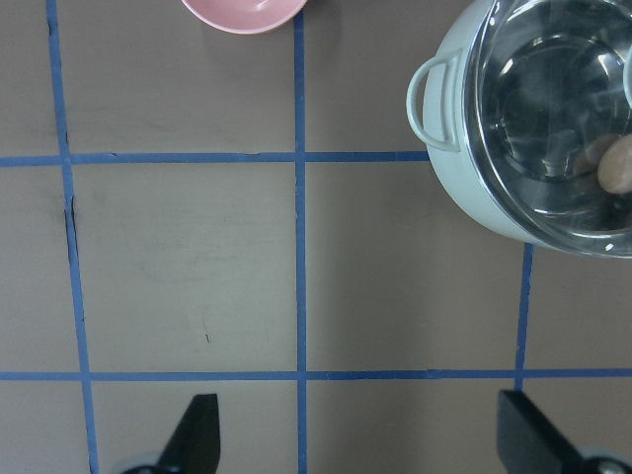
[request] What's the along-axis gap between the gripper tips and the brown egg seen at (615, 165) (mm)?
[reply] That'd be 245 millimeters.
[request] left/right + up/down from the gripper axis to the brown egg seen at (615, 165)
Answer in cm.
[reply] Shift 24.5 centimeters right and 9.6 centimeters up.
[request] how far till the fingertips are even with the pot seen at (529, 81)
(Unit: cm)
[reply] 26.9 centimeters more.
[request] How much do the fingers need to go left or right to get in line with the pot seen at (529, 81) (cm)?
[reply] Estimate: 17.8 centimeters right.
